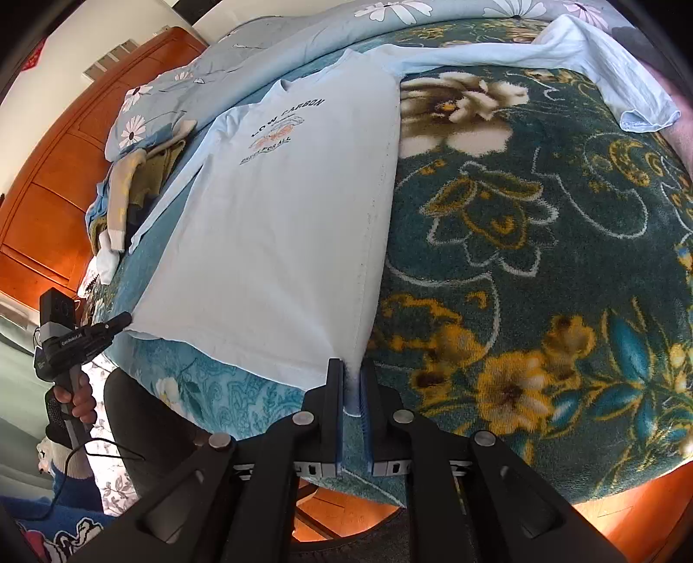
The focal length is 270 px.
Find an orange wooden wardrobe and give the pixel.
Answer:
(51, 194)

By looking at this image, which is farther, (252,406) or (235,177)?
(235,177)

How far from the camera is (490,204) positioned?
0.423ft

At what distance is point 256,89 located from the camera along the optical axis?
1.625 feet

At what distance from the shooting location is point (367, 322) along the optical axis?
135 mm

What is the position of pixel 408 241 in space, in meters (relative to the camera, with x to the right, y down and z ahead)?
(0.036, -0.033, 0.149)

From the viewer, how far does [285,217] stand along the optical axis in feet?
0.667

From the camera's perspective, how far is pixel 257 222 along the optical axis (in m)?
0.220

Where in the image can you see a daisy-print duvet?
(182,82)

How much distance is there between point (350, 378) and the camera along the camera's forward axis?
0.404 ft

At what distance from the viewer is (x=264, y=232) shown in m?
0.209

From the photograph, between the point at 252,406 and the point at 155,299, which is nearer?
the point at 252,406

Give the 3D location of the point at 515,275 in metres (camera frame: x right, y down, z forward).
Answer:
(0.086, -0.011, 0.114)

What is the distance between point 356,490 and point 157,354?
0.265 m

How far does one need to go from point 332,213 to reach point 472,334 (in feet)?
0.397

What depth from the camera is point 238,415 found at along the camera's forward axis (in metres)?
0.167

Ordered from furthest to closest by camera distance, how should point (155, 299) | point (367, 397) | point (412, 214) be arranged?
point (155, 299) → point (412, 214) → point (367, 397)

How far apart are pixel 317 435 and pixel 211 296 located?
0.185 m

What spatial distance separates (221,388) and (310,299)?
4.11 inches
